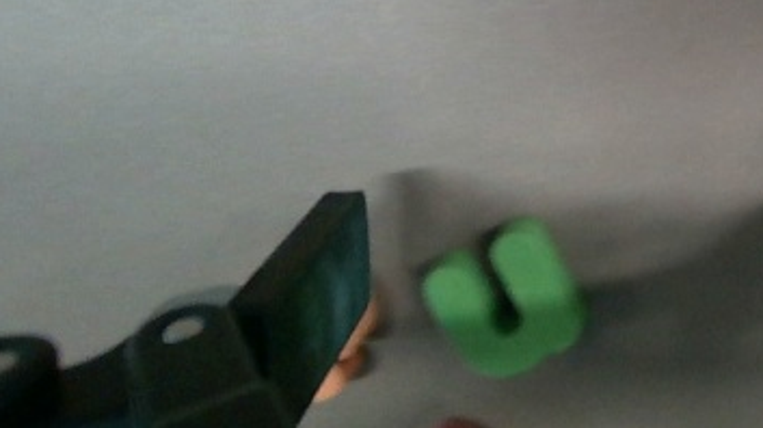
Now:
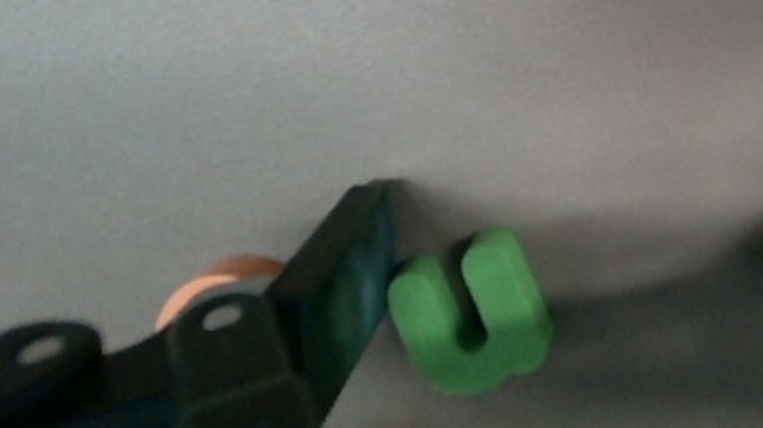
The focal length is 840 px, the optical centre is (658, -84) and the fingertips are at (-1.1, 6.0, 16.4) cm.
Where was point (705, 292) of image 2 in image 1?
[729, 272]
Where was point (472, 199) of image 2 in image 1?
[495, 190]
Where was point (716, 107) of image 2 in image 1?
[737, 100]
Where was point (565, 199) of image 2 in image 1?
[586, 189]
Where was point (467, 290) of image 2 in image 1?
[497, 276]
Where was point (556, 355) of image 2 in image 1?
[589, 334]
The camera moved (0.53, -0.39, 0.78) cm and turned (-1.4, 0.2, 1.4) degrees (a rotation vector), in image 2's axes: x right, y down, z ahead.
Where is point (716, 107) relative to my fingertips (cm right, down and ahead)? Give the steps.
Match in image 1: (737, 100)
Lens distortion: small
Without the rotation = (737, 100) rotated by (1.4, -0.2, -1.4) degrees = (738, 77)
Parallax in y = 77 - 107 = -30 px
Pixels from centre = 77 - (-84) = 161 px
Depth = (focal length · move down - pixels from centre · move ahead) / parallax = (840 · (-0.39) - 161 · 0.78) / (-30) = (-327.6 - 125.58) / (-30) = -453.18 / (-30) = 15.1 cm
Right of the camera = (x - centre x) · depth / focal length = (716 - 658) · 15.1 / 840 = 1.0 cm
Down from the camera = (y - centre y) · depth / focal length = (107 - (-84)) · 15.1 / 840 = 3.4 cm
From the fingertips = (right, down, depth) - fingertips = (1.0, 3.4, 15.1) - (-1.1, 6.0, 16.4) = (2.1, -2.6, -1.3) cm
Between the fingers? no
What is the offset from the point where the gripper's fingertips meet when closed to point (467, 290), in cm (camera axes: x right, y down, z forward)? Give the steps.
Match in image 1: (497, 276)
Lens distortion: small
Without the rotation = (497, 276) rotated by (1.4, -0.2, -1.4) degrees = (504, 256)
Parallax in x = 504 - 467 = 37 px
Pixels from centre = 504 - 658 = -154 px
Depth = (focal length · move right - pixels from centre · move ahead) / parallax = (840 · 0.53 - (-154) · 0.78) / 37 = (445.2 - (-120.12)) / 37 = 565.32 / 37 = 15.3 cm
Right of the camera = (x - centre x) · depth / focal length = (467 - 658) · 15.3 / 840 = -3.5 cm
Down from the camera = (y - centre y) · depth / focal length = (290 - (-84)) · 15.3 / 840 = 6.8 cm
From the fingertips = (right, down, depth) - fingertips = (-3.5, 6.8, 15.3) - (-1.1, 6.0, 16.4) = (-2.4, 0.8, -1.1) cm
Between the fingers? maybe
